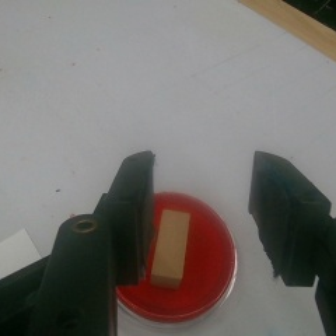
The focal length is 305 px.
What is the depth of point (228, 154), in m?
0.238
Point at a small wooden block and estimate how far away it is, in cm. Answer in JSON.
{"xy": [171, 249], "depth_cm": 14.9}
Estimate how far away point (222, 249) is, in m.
0.177
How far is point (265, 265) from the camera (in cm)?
18.9
